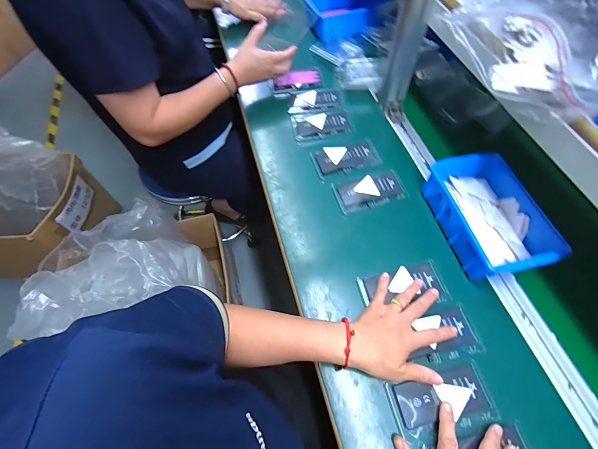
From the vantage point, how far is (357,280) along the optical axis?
0.474m

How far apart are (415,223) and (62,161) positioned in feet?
3.946

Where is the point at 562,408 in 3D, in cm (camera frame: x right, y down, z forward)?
(34.0, 23.8, 38.4)

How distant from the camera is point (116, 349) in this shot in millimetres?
171

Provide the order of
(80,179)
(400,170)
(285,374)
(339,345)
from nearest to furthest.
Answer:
(339,345) < (285,374) < (400,170) < (80,179)

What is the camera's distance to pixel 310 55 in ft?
2.464

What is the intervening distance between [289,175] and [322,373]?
0.343 m

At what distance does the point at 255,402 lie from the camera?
25.4 cm

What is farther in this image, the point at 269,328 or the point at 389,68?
the point at 389,68

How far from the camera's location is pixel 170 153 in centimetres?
75.0

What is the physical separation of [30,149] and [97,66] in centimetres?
76.9

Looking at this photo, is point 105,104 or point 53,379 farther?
point 105,104

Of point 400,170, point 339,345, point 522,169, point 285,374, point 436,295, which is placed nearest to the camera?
point 339,345

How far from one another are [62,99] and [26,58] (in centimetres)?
45.4

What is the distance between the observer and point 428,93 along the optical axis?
664mm

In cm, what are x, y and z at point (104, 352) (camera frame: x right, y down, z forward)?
(-10.9, 7.2, 16.7)

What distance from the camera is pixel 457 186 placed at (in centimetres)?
52.5

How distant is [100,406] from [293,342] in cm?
26.0

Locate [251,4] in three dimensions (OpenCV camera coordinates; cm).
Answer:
(-12.6, -58.9, 79.4)

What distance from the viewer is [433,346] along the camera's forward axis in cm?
41.6

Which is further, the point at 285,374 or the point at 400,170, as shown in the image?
the point at 400,170

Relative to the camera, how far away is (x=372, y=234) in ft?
1.683

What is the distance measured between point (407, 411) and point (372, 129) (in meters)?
0.507
